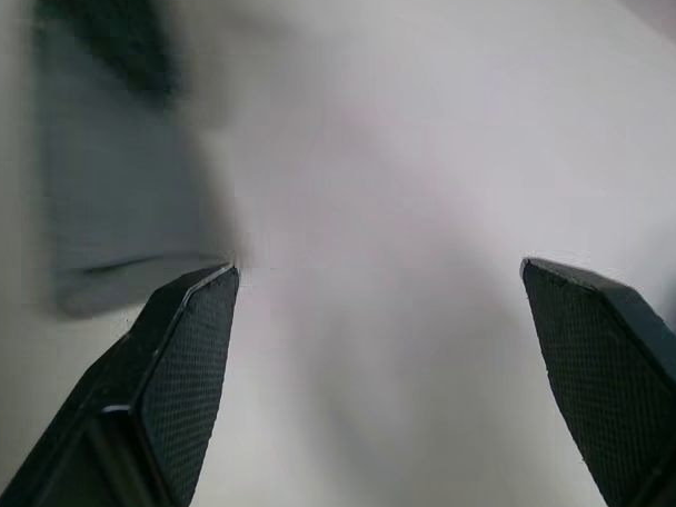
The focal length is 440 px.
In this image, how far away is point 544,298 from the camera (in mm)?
91

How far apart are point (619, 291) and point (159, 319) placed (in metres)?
0.07

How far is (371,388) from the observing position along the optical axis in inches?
6.49

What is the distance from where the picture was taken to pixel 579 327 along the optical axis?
77mm

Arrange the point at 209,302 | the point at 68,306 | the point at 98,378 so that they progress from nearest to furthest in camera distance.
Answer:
the point at 98,378 < the point at 209,302 < the point at 68,306

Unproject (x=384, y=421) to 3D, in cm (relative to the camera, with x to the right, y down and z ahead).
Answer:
(1.7, 6.0, 15.8)

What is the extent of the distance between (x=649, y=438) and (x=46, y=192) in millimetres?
211

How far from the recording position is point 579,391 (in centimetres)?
7.7

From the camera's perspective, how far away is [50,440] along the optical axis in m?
0.05

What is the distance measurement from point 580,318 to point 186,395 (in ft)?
0.22

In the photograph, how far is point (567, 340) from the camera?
0.08 meters

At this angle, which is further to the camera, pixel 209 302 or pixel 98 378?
pixel 209 302

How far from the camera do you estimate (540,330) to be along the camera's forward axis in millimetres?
92

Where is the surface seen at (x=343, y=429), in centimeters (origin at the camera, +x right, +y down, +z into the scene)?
(0.2, 6.1, 15.3)

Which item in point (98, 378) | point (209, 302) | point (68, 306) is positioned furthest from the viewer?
point (68, 306)

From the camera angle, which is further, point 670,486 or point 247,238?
point 247,238

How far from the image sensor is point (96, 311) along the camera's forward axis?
0.16 m

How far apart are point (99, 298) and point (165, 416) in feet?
0.40

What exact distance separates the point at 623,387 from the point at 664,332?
0.033ft

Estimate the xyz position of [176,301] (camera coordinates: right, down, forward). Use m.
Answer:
(-0.026, 0.008, 0.071)

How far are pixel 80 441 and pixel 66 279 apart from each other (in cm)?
13.6

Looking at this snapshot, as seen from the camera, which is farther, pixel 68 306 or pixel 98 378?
pixel 68 306

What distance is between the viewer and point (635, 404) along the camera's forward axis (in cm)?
6.3
